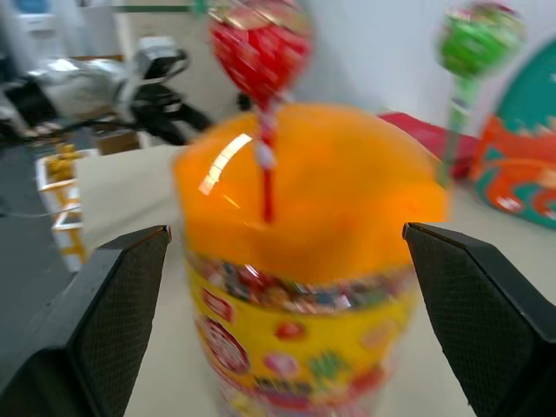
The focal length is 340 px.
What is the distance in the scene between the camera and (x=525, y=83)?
452 millimetres

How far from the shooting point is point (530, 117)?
45.3 centimetres

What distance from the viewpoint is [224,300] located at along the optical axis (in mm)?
160

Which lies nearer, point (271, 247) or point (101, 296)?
point (101, 296)

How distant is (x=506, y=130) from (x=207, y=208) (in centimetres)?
50.0

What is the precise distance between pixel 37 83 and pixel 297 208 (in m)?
0.357

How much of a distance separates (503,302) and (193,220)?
0.394 ft

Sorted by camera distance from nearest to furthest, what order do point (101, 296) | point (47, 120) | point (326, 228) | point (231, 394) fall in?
point (101, 296) → point (326, 228) → point (231, 394) → point (47, 120)

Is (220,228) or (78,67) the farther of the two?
(78,67)

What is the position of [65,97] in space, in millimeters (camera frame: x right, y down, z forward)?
(-218, -116, 358)

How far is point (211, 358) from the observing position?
8.05 inches

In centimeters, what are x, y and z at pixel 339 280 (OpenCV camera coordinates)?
(2.6, 2.8, 13.3)

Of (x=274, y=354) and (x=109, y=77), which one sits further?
(x=109, y=77)

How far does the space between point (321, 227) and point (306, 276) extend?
22 mm

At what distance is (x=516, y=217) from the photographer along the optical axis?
0.477 metres

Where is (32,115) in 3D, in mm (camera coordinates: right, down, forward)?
(-248, -95, 352)

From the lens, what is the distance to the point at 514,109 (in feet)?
1.529

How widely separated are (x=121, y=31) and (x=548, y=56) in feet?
3.455

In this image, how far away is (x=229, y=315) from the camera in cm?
16.4

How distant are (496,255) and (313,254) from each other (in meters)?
0.065

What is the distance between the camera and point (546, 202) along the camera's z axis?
0.444 metres

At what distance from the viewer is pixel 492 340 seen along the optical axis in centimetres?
6.5

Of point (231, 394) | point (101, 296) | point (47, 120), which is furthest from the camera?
point (47, 120)
